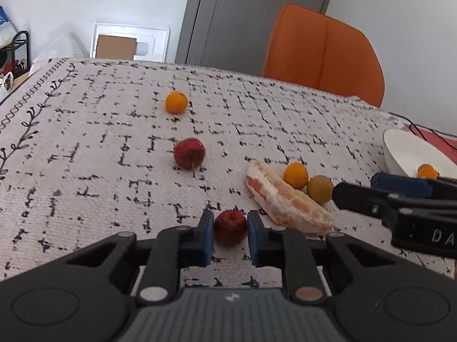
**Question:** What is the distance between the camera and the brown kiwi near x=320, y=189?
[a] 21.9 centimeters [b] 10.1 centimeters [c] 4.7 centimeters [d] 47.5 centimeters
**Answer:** a

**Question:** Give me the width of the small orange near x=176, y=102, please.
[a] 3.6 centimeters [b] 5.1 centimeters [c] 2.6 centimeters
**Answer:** c

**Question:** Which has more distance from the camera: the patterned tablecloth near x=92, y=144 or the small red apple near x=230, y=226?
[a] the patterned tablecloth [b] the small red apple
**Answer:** a

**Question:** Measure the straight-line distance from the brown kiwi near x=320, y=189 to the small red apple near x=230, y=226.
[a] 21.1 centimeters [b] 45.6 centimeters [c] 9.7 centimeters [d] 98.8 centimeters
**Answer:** c

